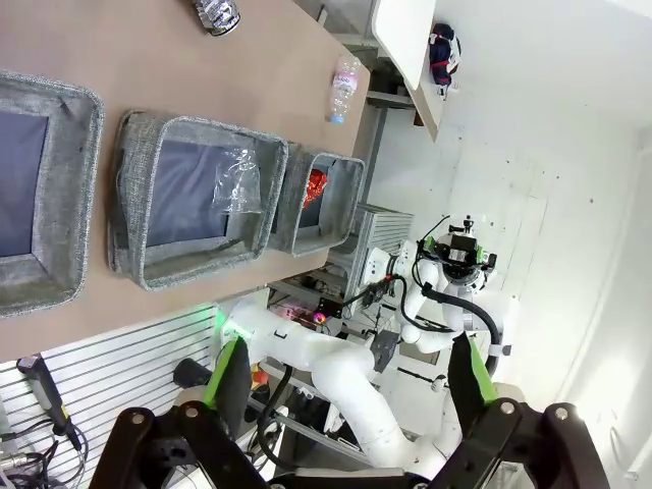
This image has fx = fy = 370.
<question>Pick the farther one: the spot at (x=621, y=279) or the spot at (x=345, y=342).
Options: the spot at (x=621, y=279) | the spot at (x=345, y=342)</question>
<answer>the spot at (x=621, y=279)</answer>
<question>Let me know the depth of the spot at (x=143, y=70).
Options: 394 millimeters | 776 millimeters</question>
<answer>394 millimeters</answer>
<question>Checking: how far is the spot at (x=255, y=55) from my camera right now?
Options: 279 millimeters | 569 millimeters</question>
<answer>569 millimeters</answer>
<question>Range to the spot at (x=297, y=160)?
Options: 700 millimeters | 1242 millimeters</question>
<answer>700 millimeters</answer>
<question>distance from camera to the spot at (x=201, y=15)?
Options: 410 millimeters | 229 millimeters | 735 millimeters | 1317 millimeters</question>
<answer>410 millimeters</answer>
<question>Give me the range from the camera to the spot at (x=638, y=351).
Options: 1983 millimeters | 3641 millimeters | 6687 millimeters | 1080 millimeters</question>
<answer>1983 millimeters</answer>
